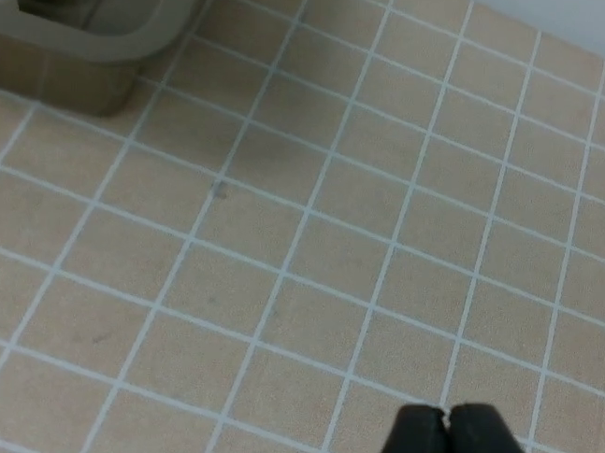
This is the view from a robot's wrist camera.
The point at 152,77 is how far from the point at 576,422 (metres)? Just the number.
0.284

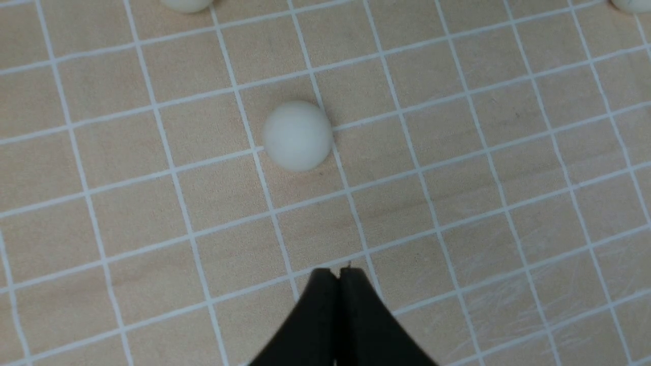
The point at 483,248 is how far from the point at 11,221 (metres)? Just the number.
0.273

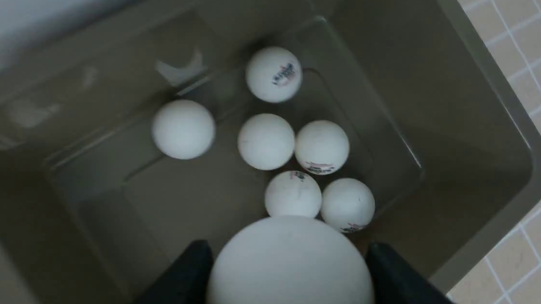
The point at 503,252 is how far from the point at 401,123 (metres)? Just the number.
0.147

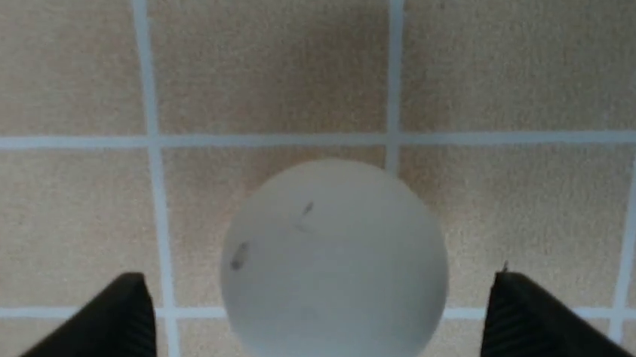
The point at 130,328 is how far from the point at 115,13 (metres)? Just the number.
0.059

